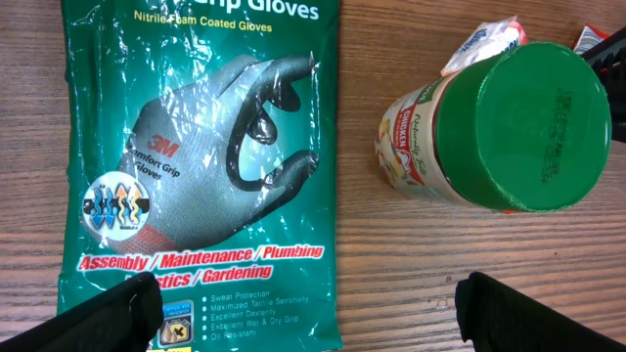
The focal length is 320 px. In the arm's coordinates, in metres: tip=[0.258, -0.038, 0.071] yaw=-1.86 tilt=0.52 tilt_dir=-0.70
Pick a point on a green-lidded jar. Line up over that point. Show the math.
Green-lidded jar: at (494, 138)
Going straight down, the gripper lands at: (280, 243)
Gap right in the picture ≈ 0.070 m
Gap up in the picture ≈ 0.049 m
Picture right, in the arm's axes = (cos(yaw), sin(yaw)) = (cos(-1.86), sin(-1.86)) = (-0.285, -0.958)
Picture up, in the arm's axes = (-sin(yaw), cos(yaw)) = (0.958, -0.285)
Move = gap right * picture right + gap up * picture up = 0.070 * (-0.285, -0.958) + 0.049 * (0.958, -0.285) = (0.027, -0.081) m
Target = tip + move = (0.258, -0.038) + (0.027, -0.081) = (0.285, -0.119) m
Length of the move = sqrt(0.027^2 + (-0.081)^2) = 0.085 m
Lined up to begin with (within 0.02 m)? 0.085 >= 0.02, so no
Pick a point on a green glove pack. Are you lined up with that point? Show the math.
Green glove pack: at (202, 74)
Going straight down, the gripper lands at: (280, 243)
Gap right in the picture ≈ -0.040 m
Gap up in the picture ≈ 0.084 m
Picture right, in the arm's axes = (cos(yaw), sin(yaw)) = (cos(-1.86), sin(-1.86)) = (-0.285, -0.958)
Picture up, in the arm's axes = (-sin(yaw), cos(yaw)) = (0.958, -0.285)
Move = gap right * picture right + gap up * picture up = -0.040 * (-0.285, -0.958) + 0.084 * (0.958, -0.285) = (0.092, 0.014) m
Target = tip + move = (0.258, -0.038) + (0.092, 0.014) = (0.350, -0.024) m
Length of the move = sqrt(0.092^2 + 0.014^2) = 0.093 m
Lined up (within 0.02 m)? 0.093 >= 0.02, so no
